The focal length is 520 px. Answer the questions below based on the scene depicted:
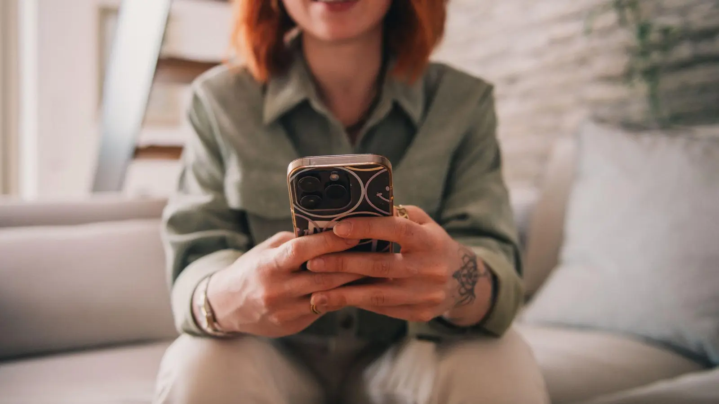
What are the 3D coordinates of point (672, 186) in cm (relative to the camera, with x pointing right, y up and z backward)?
(59, 3, -98)

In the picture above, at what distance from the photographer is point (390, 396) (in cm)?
68

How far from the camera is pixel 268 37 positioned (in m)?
0.90

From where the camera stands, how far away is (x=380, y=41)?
94cm

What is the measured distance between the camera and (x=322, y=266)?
553mm

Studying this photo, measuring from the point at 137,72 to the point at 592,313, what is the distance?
1393mm

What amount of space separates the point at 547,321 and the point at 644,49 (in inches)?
31.9

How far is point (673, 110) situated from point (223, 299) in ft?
4.38

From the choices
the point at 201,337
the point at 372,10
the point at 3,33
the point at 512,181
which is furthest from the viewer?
the point at 3,33

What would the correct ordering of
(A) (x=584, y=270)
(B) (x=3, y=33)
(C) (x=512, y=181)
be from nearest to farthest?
(A) (x=584, y=270) < (C) (x=512, y=181) < (B) (x=3, y=33)

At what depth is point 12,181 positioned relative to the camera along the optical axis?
10.3 feet

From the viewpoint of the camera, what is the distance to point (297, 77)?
85 centimetres

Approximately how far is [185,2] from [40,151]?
1.27 metres

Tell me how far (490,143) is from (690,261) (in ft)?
1.39

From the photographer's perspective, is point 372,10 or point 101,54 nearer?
point 372,10

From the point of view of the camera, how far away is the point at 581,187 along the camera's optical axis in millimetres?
1147

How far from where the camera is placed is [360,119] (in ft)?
2.94

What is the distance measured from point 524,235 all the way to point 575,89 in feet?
2.08

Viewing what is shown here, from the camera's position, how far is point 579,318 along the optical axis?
104cm

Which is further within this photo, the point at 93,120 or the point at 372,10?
the point at 93,120

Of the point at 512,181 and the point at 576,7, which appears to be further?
the point at 512,181

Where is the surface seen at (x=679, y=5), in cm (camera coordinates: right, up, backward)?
(85, 52, -140)

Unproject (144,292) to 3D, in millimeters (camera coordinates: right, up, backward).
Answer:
(-431, -181, -1051)
